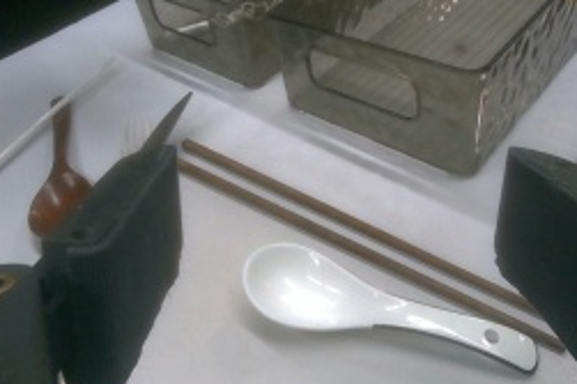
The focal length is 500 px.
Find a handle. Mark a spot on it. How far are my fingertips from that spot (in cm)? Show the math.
Where the fingertips would meet: at (332, 181), depth ≈ 11.2 cm
Handle: at (474, 332), depth ≈ 21.4 cm
Forward = object depth - fingertip depth = 21.4 - 11.2 = 10.2 cm
Right of the fingertips ≈ 6.9 cm
Down from the fingertips ≈ 7.2 cm
Straight-line distance = √(forward² + right² + down²) = √(10.2² + 6.9² + 7.2²) = 14.3 cm
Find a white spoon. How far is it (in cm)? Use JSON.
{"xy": [306, 293], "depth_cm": 24.8}
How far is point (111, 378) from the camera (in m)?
0.068
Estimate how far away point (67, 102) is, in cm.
43.4
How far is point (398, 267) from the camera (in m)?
0.256
